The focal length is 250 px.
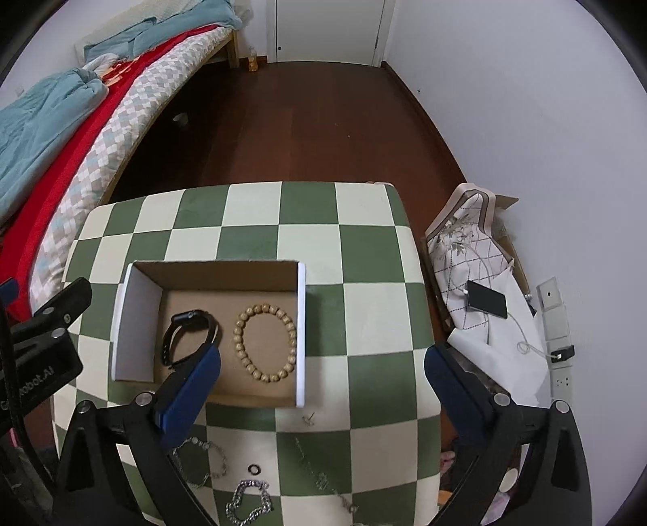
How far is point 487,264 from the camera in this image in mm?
615

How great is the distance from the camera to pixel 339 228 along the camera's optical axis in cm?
31.5

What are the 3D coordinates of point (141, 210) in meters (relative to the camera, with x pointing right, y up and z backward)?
(-0.285, 0.102, -0.310)

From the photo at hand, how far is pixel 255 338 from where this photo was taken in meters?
0.252

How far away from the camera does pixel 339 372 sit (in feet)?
0.811

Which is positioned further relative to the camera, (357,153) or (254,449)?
(357,153)

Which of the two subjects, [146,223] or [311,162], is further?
[311,162]

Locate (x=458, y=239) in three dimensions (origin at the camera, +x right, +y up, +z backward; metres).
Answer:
(0.375, 0.097, -0.609)

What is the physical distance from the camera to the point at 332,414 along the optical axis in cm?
22.9

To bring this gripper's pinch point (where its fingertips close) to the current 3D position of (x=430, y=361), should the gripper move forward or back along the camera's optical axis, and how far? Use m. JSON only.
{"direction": "back", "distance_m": 0.030}

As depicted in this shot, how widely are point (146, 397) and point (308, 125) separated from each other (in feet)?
4.238

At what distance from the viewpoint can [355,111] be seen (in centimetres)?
117.2

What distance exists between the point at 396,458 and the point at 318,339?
165 millimetres

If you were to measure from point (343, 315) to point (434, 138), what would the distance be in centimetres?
126.1

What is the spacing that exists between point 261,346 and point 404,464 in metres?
0.209

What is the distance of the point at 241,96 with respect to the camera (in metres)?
1.202

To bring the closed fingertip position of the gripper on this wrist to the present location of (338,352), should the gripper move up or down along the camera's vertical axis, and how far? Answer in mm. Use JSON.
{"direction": "down", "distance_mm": 46}

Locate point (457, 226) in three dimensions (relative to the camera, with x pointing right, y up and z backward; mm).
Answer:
(368, 132, -600)

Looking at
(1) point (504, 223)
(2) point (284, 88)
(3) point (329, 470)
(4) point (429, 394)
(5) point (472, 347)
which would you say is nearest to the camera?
(3) point (329, 470)

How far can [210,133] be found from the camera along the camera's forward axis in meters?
1.036

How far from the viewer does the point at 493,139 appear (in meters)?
0.670

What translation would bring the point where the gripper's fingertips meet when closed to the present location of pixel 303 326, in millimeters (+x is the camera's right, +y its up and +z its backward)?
(-16, -4, -62)

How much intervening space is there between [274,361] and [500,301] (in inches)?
24.74

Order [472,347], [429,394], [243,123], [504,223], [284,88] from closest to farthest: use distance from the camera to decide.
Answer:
1. [429,394]
2. [472,347]
3. [504,223]
4. [243,123]
5. [284,88]

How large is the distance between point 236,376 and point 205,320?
2.66 inches

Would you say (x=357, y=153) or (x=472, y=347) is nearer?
(x=472, y=347)

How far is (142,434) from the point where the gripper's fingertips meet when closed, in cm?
9.9
